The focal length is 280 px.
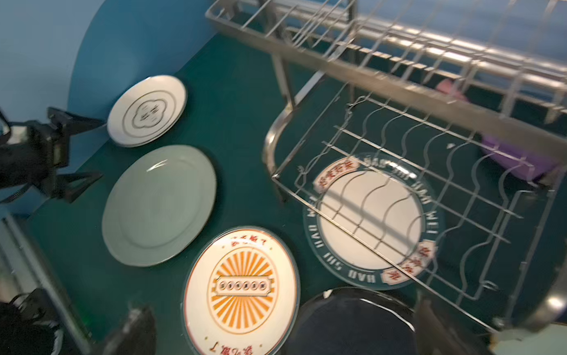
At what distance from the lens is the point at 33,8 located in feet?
1.54

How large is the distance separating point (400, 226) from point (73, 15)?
2.293 feet

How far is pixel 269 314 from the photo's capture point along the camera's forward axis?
401mm

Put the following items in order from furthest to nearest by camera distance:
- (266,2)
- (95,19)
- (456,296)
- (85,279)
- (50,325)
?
(95,19), (85,279), (50,325), (456,296), (266,2)

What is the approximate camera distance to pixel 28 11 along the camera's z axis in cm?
46.7

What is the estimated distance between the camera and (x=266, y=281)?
42.3cm

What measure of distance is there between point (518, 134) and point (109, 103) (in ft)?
2.44

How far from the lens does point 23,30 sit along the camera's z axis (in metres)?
0.47

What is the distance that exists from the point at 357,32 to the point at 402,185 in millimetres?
230

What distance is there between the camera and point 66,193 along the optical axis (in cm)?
44.2

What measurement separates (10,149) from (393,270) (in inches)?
21.21

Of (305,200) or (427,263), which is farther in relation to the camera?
(305,200)

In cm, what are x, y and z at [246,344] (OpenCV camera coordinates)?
(-5.1, 21.0, 38.9)

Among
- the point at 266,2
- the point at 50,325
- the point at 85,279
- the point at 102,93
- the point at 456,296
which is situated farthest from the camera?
the point at 102,93

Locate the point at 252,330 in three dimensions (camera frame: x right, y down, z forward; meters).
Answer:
(-0.043, 0.197, 0.397)

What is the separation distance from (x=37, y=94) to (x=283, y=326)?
24.25 inches

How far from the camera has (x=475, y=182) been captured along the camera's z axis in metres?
0.42

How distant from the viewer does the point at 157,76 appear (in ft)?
2.21

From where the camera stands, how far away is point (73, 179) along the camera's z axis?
0.47 m

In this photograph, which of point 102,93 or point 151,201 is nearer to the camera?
point 151,201

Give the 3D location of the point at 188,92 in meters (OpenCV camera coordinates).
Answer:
(-0.231, -0.195, 0.658)

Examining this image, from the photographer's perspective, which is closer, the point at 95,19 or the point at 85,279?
the point at 85,279

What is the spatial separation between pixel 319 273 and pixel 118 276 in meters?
0.35
